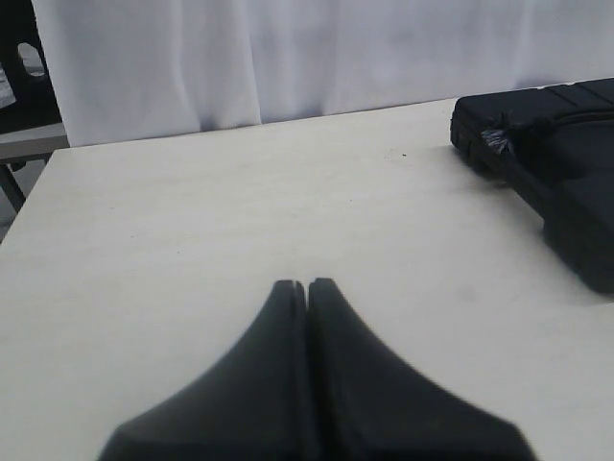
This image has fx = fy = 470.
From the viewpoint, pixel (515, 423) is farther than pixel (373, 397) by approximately 21.5 cm.
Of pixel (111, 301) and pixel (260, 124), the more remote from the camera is pixel (260, 124).
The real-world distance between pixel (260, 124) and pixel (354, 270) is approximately 34.3 cm.
